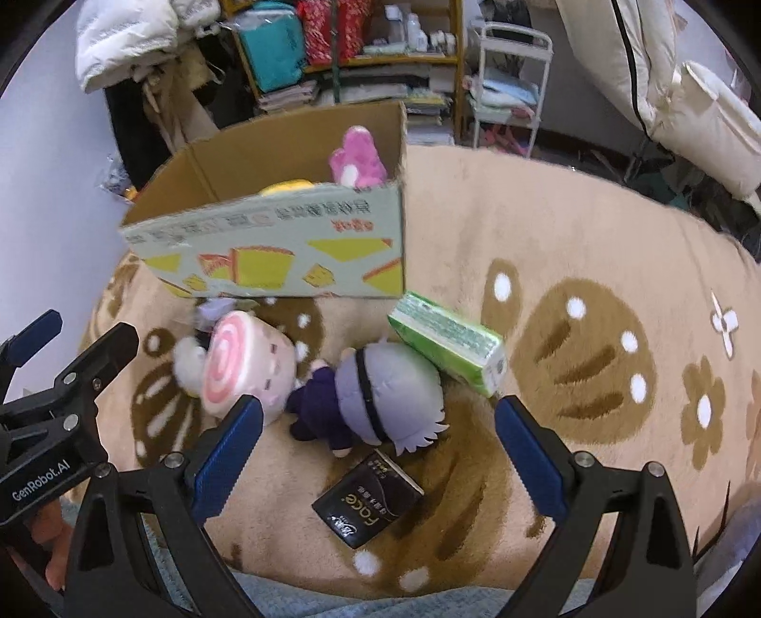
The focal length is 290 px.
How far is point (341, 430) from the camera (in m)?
0.185
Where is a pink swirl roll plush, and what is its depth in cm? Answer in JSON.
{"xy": [252, 359], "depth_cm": 17.8}
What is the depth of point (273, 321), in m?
0.251
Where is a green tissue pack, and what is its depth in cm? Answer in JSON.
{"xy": [466, 351], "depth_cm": 15.7}
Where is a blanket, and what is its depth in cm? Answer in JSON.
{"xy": [622, 307], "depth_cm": 21.9}
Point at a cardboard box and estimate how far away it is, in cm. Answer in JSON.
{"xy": [199, 224], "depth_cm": 16.6}
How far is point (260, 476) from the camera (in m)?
0.193
